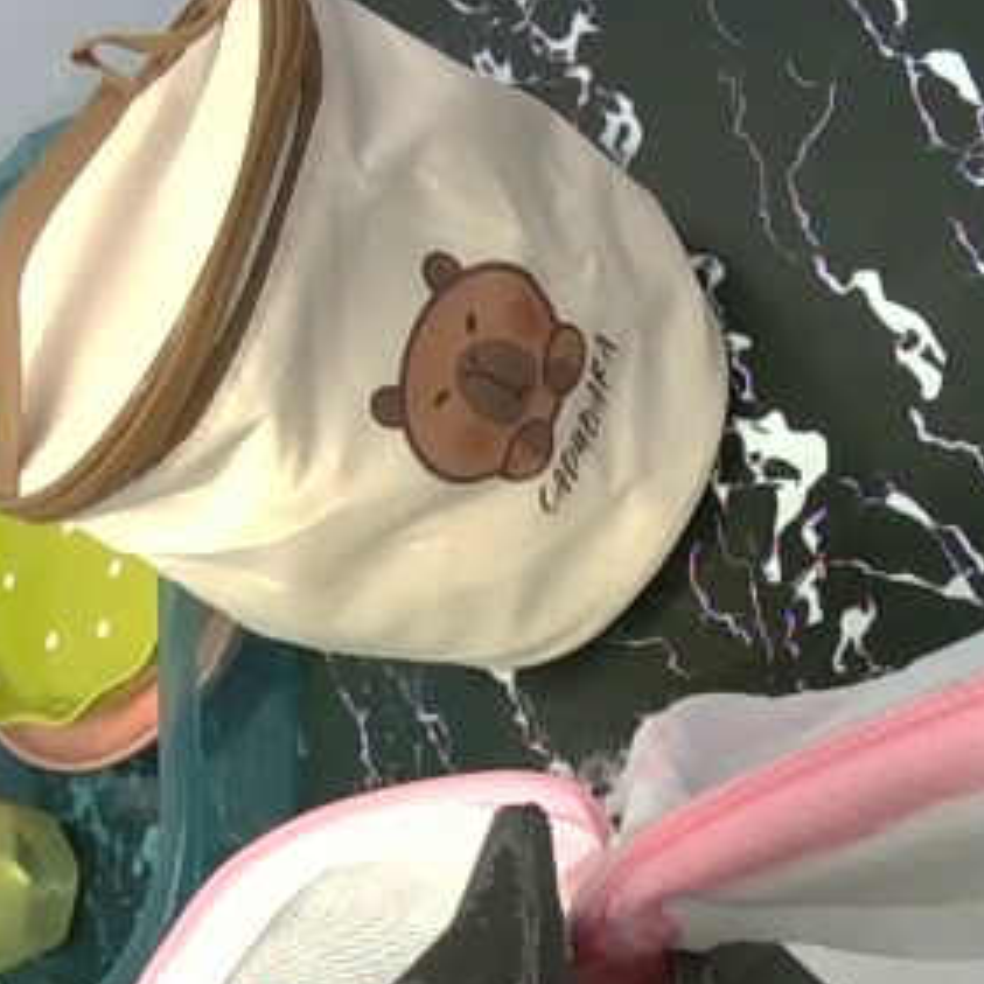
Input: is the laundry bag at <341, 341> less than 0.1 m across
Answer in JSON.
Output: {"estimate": false}
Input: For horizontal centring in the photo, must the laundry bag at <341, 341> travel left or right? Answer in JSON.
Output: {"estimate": "right"}
